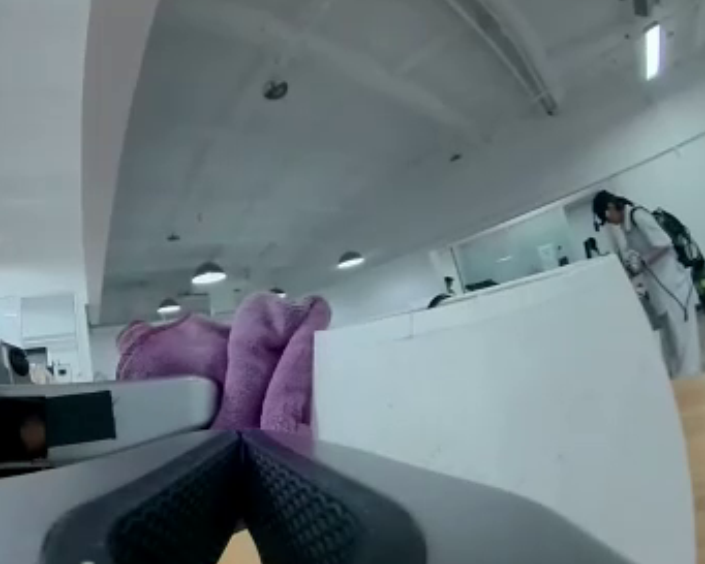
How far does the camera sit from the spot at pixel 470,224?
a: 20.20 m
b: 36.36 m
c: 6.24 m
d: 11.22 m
c
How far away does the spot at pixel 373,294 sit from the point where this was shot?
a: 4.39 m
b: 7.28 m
b
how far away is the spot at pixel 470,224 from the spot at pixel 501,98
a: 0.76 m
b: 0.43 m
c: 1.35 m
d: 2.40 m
d
